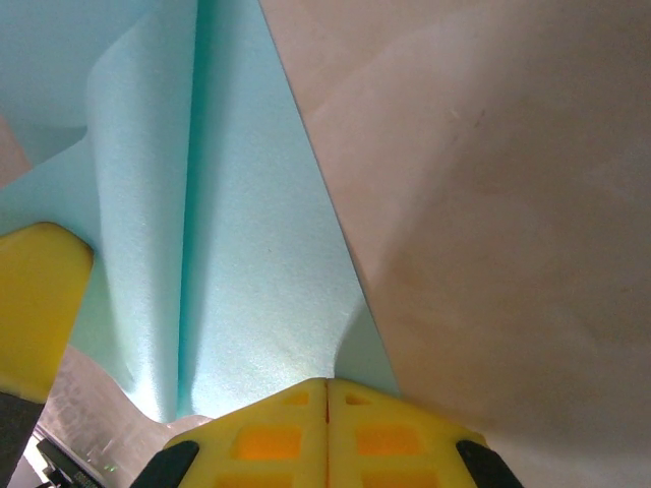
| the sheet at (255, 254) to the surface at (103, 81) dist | 4.2 centimeters |
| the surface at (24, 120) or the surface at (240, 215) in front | the surface at (240, 215) |
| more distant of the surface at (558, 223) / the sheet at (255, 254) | the sheet at (255, 254) |
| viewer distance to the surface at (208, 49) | 6.6 centimeters |
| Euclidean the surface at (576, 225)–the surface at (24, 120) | 14.2 centimeters |
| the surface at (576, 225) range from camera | 4.9 centimeters |
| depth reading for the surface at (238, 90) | 6.7 centimeters |
